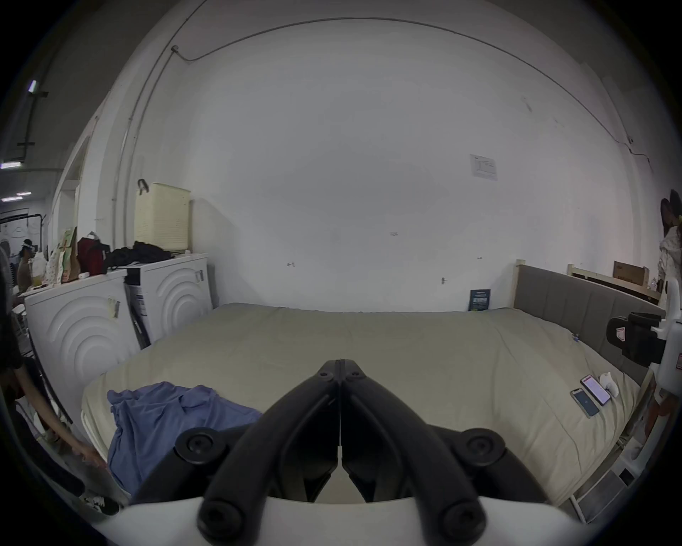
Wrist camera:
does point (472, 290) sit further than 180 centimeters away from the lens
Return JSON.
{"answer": false}
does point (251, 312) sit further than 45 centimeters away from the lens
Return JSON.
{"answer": true}
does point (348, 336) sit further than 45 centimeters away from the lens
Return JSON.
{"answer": true}
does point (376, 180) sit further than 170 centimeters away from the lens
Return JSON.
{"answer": false}
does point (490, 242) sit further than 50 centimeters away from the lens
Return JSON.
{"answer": true}
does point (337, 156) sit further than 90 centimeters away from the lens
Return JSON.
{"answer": true}
